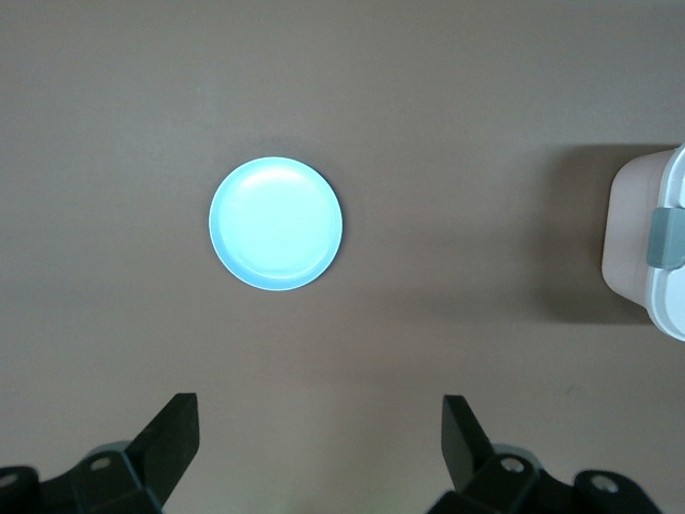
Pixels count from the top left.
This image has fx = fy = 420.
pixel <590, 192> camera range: 581 mm
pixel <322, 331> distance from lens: 622 mm
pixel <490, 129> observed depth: 569 mm
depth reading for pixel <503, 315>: 615 mm
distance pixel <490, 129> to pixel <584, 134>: 131 mm
